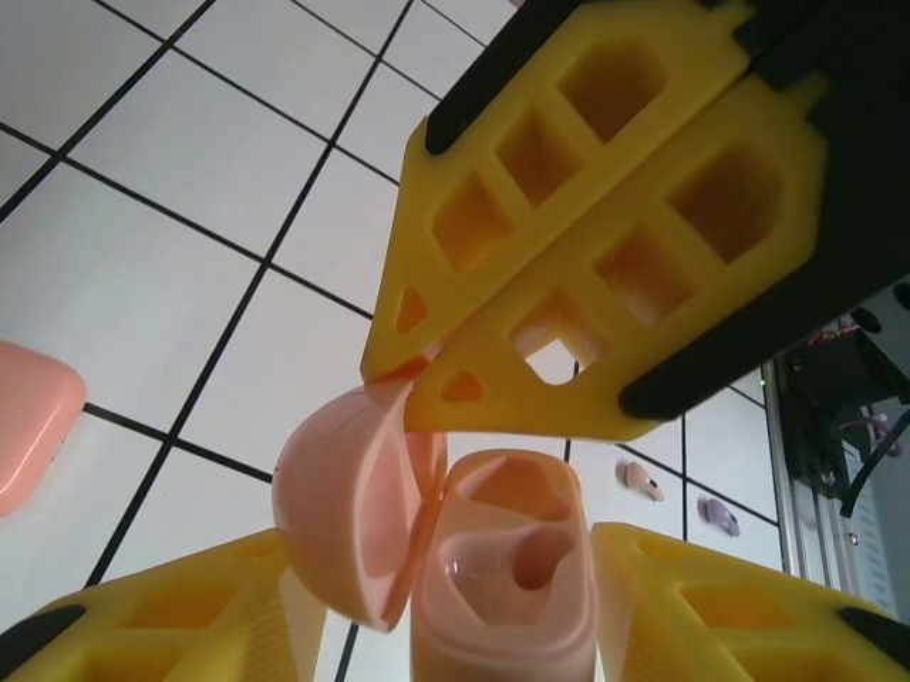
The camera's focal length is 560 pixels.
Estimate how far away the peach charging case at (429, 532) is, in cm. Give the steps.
Actual size: about 3.9 cm
Edges: (279, 532), (586, 532)
Apparent size = 586 - 279 = 307 px
Distance from the camera = focal length * actual size / apparent size = 560 * 3.9 / 307 = 7.1 cm
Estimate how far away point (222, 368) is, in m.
0.252
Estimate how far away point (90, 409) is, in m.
0.219
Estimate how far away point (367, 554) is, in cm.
6.3
